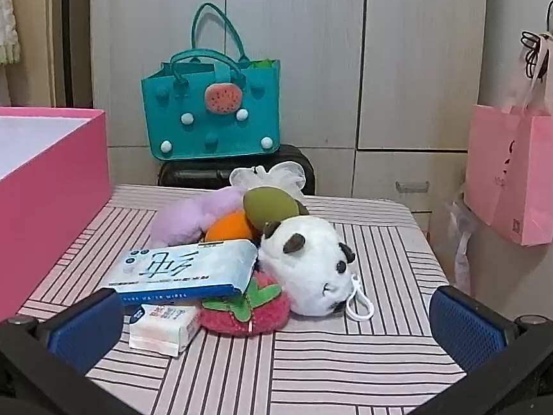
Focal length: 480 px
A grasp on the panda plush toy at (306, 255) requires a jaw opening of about 6 cm.
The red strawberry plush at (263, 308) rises 4 cm from the table.
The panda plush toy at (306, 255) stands 7 cm high.
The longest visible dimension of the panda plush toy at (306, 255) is 10 cm.
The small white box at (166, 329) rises 2 cm from the table.
